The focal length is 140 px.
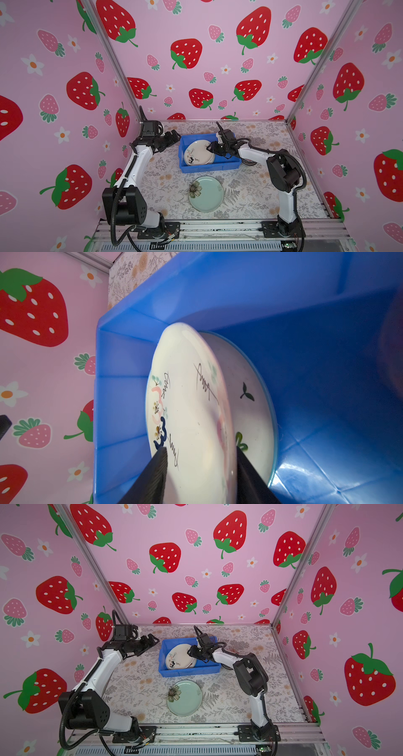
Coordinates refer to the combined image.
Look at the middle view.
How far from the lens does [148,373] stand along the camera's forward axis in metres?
0.252

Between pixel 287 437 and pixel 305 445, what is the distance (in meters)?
0.013

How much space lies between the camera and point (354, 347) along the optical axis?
0.328 feet

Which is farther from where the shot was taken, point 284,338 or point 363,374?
point 284,338

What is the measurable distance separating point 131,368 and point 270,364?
20.2 centimetres

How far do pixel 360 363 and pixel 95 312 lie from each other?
0.662 metres

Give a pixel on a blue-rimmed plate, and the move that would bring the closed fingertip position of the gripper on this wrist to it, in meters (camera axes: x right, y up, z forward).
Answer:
(250, 409), offset (0.051, 0.019, 0.043)

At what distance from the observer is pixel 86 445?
517 mm

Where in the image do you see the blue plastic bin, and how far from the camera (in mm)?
(305, 360), 119 mm

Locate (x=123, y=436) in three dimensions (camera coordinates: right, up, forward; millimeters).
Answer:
(-119, -91, 223)

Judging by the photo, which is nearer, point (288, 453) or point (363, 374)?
point (363, 374)

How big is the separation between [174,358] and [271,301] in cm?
10.5

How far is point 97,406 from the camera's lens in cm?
20.0

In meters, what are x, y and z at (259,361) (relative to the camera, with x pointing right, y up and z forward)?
(0.061, 0.013, 0.143)

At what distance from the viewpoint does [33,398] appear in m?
0.409

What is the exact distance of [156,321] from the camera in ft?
0.552

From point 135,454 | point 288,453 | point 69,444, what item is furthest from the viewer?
point 69,444

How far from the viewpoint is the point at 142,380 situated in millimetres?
245

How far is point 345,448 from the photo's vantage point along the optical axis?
0.102 metres
